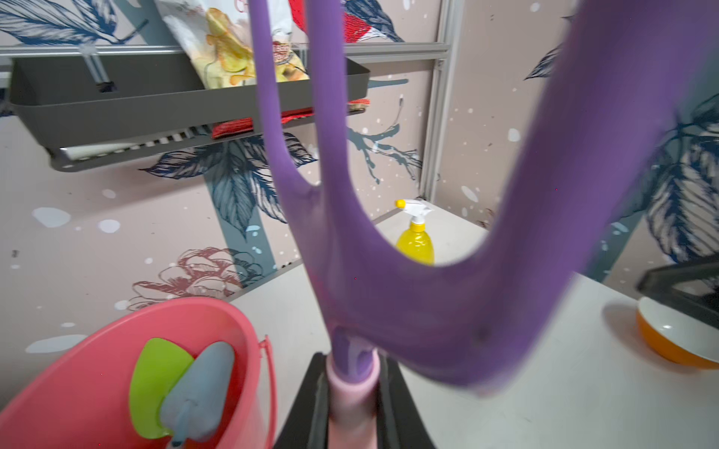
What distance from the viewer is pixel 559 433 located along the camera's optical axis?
34.0cm

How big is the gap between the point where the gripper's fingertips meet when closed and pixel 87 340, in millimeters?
332

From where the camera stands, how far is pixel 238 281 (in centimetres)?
58.3

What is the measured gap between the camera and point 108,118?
0.24m

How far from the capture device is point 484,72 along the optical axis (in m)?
0.66

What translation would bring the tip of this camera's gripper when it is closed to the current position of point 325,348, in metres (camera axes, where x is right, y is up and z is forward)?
(-0.052, -0.161, 0.347)

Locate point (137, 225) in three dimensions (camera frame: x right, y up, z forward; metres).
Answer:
(-0.373, -0.010, 0.432)

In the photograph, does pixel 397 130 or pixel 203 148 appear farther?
pixel 397 130

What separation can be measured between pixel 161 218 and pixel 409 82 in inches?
26.55

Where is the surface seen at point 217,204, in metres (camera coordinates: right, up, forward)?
(-0.276, 0.028, 0.508)

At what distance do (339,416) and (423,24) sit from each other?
0.81 m

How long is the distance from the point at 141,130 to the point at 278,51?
0.20 m

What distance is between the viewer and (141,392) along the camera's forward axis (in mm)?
285

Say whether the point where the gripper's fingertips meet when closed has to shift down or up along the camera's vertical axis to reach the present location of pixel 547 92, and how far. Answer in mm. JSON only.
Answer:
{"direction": "up", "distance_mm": 74}

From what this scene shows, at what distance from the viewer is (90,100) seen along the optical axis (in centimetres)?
30.0

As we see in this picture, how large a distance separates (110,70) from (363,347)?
1.396ft

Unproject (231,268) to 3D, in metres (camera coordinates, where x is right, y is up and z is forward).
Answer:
(-0.277, -0.102, 0.566)

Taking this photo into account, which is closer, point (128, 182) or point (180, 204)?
point (128, 182)

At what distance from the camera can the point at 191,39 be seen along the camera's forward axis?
0.30 m

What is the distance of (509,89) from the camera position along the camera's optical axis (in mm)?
627

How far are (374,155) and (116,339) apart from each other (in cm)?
64.5

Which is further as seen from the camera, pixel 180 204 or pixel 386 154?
pixel 386 154

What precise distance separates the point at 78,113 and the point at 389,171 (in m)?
0.69

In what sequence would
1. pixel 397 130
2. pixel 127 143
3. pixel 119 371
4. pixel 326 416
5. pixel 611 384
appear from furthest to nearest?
pixel 397 130, pixel 611 384, pixel 119 371, pixel 127 143, pixel 326 416

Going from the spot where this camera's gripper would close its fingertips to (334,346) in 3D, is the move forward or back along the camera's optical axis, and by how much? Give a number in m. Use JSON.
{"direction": "back", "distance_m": 0.019}

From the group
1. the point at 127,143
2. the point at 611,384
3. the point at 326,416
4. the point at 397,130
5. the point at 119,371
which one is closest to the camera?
the point at 326,416

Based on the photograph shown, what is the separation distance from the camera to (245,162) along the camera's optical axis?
51.4 centimetres
